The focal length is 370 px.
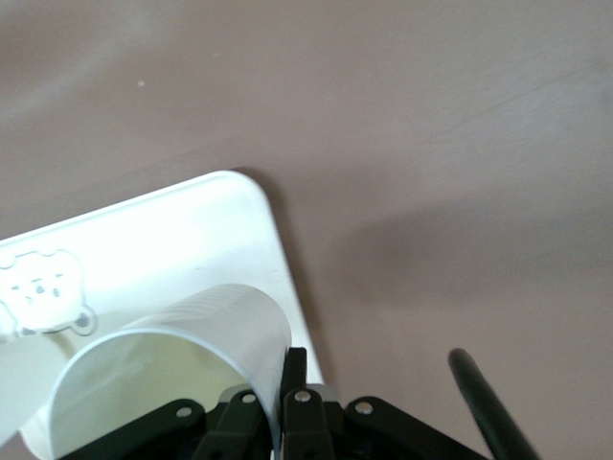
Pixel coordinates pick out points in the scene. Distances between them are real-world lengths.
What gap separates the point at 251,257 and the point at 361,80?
15.2 centimetres

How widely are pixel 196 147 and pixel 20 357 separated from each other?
22.2cm

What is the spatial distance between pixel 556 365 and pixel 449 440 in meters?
0.22

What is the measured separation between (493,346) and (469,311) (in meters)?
0.03

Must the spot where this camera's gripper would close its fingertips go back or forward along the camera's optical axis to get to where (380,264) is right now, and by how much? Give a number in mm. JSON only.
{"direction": "forward", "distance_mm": 110}

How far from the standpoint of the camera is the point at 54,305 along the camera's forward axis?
336mm

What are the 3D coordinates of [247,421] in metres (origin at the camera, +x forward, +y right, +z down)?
(0.105, -0.017, 0.054)

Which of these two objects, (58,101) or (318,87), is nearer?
(318,87)

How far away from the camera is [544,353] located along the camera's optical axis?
263 mm

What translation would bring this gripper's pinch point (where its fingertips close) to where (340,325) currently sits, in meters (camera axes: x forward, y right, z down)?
(0.125, 0.035, 0.013)

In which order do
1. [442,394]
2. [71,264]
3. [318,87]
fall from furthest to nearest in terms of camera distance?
1. [71,264]
2. [442,394]
3. [318,87]

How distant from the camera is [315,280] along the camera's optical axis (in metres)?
0.29

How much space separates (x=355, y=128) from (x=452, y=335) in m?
0.17

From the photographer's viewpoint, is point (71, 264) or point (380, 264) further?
point (71, 264)

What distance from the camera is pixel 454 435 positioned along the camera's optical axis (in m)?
0.29

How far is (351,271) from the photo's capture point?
279mm

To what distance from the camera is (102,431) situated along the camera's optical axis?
0.13 metres

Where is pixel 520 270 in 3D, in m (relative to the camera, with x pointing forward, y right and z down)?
(0.256, 0.147, 0.027)

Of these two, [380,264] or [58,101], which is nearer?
[380,264]

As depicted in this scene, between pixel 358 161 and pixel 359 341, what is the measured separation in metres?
0.14

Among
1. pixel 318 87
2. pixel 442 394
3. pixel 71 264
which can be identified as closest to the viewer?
pixel 318 87

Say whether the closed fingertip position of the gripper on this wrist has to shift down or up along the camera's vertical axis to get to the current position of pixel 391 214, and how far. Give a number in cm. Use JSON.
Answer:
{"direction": "up", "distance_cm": 7.2}

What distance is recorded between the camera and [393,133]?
25.5 cm

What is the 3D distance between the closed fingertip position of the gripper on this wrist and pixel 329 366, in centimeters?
14.4

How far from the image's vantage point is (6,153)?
1.043 feet

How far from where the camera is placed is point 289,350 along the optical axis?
0.519 feet

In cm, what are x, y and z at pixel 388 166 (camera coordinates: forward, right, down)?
(26.0, 5.6, -4.6)
